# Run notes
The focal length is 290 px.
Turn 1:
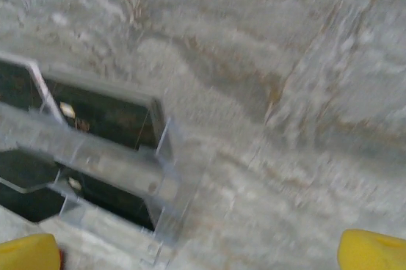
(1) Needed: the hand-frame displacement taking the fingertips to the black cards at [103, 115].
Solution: 0.059 m left; 0.007 m up; 0.102 m forward
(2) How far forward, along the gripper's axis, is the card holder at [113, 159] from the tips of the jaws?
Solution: 0.179 m
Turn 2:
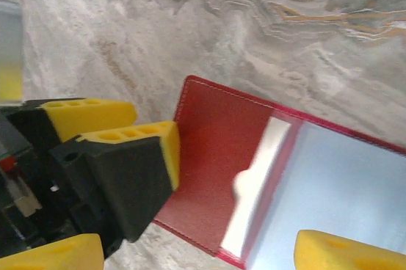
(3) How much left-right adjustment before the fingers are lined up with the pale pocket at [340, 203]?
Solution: 0.076 m right
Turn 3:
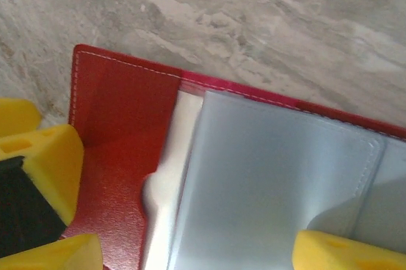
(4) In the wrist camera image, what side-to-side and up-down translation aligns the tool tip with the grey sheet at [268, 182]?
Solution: 0.023 m right; 0.018 m up
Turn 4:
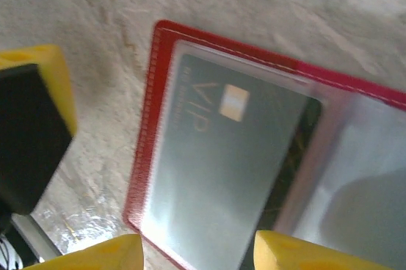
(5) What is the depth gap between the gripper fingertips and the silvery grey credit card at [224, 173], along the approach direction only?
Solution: 0.031 m
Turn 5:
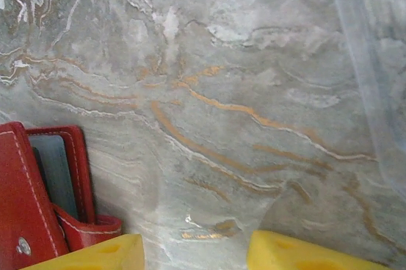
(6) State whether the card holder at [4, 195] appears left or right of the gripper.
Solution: left
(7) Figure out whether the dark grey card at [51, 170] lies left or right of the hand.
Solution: left
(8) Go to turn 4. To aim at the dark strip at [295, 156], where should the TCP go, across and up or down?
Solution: 0.034 m right; 0.024 m up
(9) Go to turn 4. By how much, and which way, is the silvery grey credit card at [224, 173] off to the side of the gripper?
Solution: 0.011 m right
